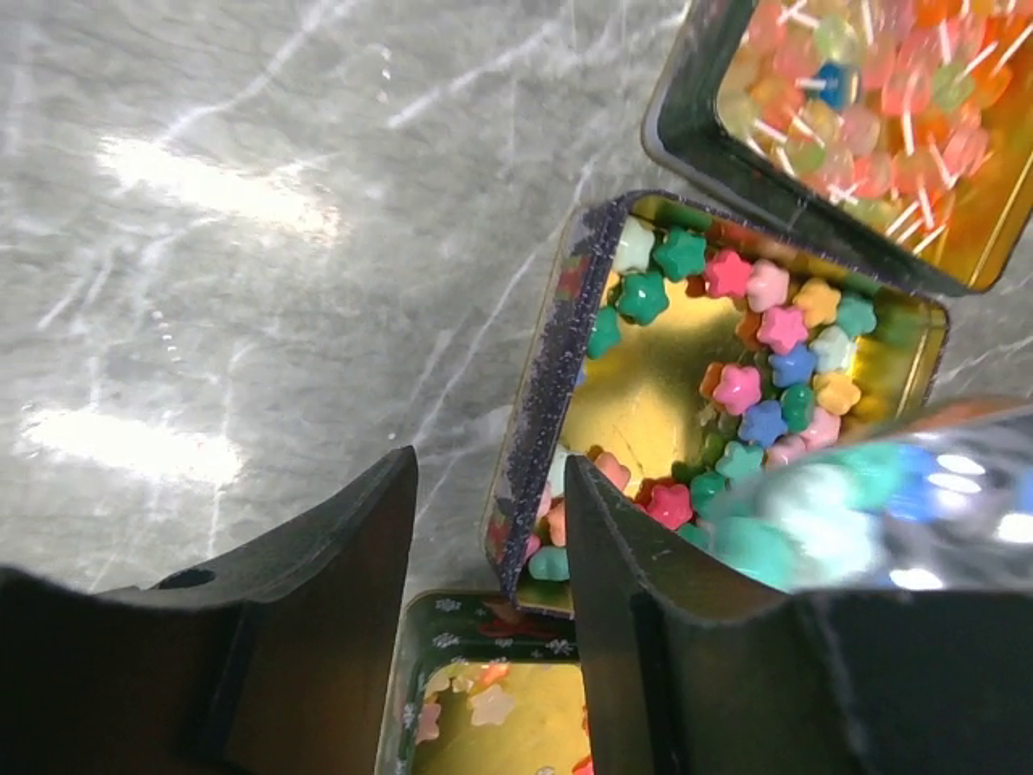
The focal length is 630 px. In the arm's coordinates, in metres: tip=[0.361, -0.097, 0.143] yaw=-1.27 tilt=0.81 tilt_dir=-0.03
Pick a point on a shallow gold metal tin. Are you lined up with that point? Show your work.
Shallow gold metal tin: pixel (639, 407)
Spot straight below the gripper: (405, 394)
Gap right in the picture ≈ 0.109 m
Gap up in the picture ≈ -0.009 m
Picture right, in the arm's axes = (cos(yaw), sin(yaw)) = (cos(-1.27), sin(-1.27)) = (0.296, -0.955)
Picture up, in the arm's axes = (-sin(yaw), cos(yaw)) = (0.955, 0.296)
Move = gap right · picture right + gap up · picture up = 0.109 · (0.296, -0.955) + (-0.009) · (0.955, 0.296) = (0.024, -0.107) m
Target = tip + move = (0.361, -0.097) + (0.024, -0.107) = (0.385, -0.204) m
Distance to move = √(0.024² + (-0.107)²) = 0.110 m
Lined up (within 0.02 m)? 0.110 ≥ 0.02, so no
